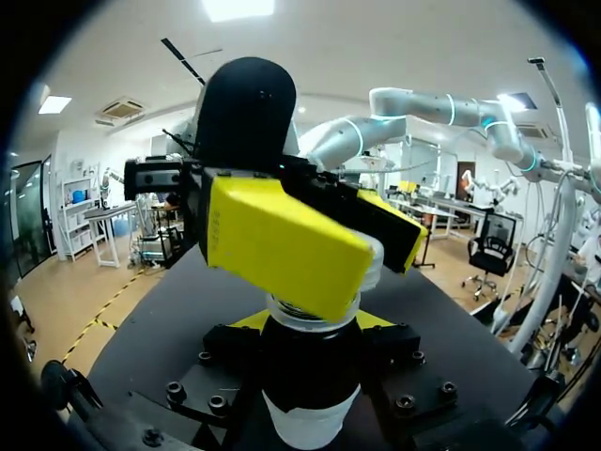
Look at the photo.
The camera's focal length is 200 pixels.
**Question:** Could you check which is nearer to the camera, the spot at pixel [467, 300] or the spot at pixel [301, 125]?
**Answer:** The spot at pixel [467, 300].

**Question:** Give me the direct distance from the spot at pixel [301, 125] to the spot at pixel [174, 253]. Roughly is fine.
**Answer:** Somewhere around 3.7 m.

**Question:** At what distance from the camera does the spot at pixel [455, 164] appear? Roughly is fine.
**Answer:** Depth: 4.1 m.

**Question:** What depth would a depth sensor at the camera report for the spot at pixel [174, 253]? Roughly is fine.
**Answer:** The spot at pixel [174, 253] sits about 2.1 m away.

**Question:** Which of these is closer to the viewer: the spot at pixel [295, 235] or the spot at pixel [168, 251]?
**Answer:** The spot at pixel [295, 235], I think.

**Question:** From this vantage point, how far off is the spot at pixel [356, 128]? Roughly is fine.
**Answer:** Its depth is about 0.4 m.

